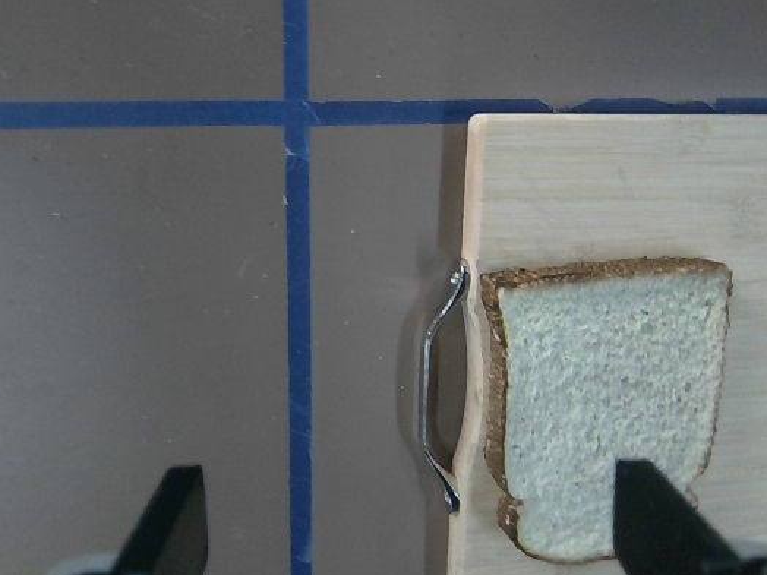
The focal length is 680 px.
In which lateral direction, left or right, does the bread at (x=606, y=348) sit relative to the gripper? Format: JSON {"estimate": "right"}
Where does the wooden cutting board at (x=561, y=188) sit relative to the end effector, in its frame, along all three axes (cm)? A rough figure will do. Format: JSON Positive means right and up and forward. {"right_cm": 7, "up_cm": 7, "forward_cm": 13}
Looking down the gripper's axis, how far ahead of the tips is the bread (cm)? A rough figure will do. Format: JSON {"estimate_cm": 13}
